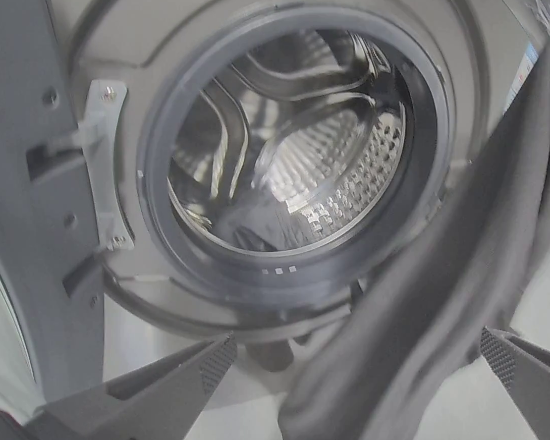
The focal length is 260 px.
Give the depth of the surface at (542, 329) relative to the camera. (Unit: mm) The surface at (542, 329) lies at roughly 633mm from the camera.
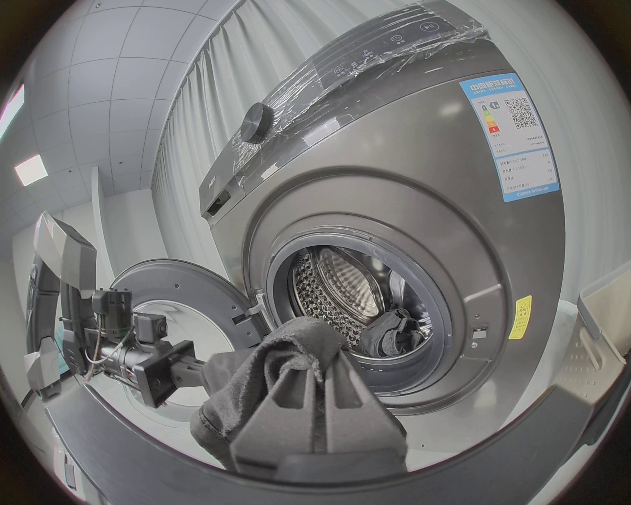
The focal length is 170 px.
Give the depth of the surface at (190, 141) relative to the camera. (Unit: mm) The surface at (190, 141) lies at roughly 1330mm from the camera.
